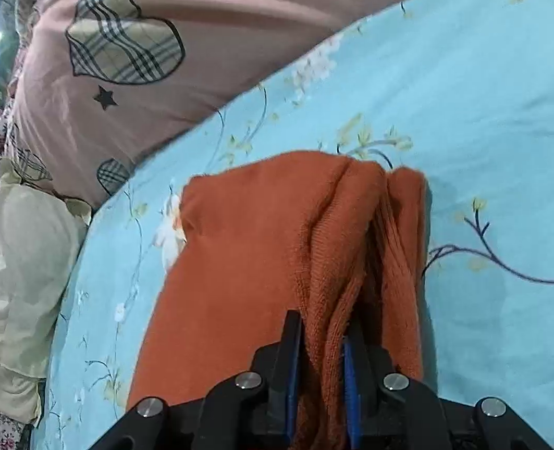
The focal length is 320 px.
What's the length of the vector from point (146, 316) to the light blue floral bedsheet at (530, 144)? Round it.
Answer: 39 cm
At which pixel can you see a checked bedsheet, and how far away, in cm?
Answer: not found
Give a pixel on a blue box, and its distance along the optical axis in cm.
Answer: no blue box in this image
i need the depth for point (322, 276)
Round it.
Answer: 11 cm
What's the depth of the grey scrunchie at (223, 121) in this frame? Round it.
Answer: not in view
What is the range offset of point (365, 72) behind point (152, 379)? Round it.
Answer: 5 cm
